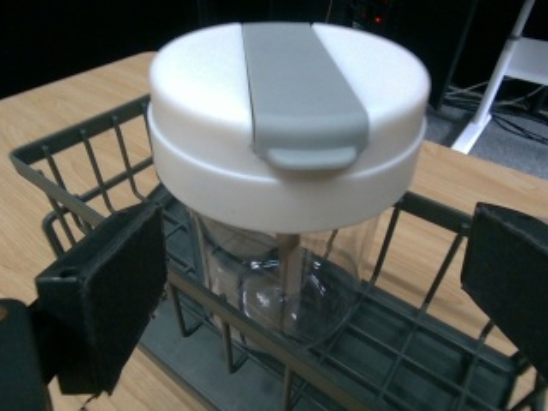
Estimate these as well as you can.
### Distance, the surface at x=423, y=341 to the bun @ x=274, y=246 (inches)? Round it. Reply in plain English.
I can't tell, because I don't see any bun.

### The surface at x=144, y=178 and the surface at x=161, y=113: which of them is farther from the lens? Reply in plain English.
Of the surface at x=144, y=178 and the surface at x=161, y=113, the one with the larger depth is the surface at x=144, y=178.

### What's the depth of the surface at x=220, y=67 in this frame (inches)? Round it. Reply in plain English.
The surface at x=220, y=67 appears at a camera distance of 4 inches.

